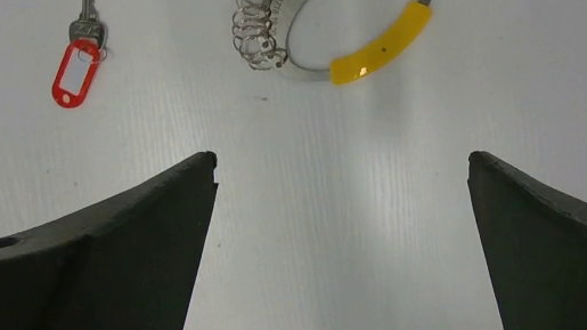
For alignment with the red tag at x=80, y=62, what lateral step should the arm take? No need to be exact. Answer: 0.18 m to the left.
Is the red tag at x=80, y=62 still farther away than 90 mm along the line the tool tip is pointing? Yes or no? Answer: Yes.
